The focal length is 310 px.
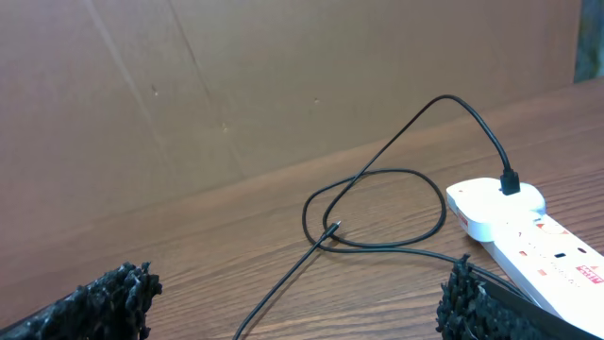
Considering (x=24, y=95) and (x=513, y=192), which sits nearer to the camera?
(x=513, y=192)

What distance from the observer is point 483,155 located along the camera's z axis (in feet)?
1.50

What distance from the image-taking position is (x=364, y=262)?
34.4 cm

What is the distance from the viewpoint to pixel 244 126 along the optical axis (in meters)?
0.62

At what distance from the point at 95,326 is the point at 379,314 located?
0.26 meters

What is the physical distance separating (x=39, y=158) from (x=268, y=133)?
0.50 meters

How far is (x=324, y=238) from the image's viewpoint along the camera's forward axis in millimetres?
386

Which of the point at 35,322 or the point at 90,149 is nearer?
the point at 35,322

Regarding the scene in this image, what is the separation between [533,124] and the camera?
49.1cm

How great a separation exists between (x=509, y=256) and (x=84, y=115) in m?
0.73

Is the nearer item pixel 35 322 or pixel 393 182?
pixel 35 322

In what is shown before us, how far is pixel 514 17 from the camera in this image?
52.6 centimetres

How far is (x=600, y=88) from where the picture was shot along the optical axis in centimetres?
52.7

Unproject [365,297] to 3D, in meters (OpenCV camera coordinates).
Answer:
(0.066, 0.127, 0.303)

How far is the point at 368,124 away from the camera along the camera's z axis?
610 mm

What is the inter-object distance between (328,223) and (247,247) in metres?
0.12

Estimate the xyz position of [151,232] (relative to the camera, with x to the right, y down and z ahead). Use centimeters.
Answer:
(-27.7, 12.0, 57.2)

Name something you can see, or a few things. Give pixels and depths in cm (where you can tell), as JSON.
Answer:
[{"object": "socket", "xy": [538, 237], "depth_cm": 26.9}, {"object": "brown cardboard wall", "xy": [284, 86], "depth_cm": 58.2}, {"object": "cable", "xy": [377, 202]}]
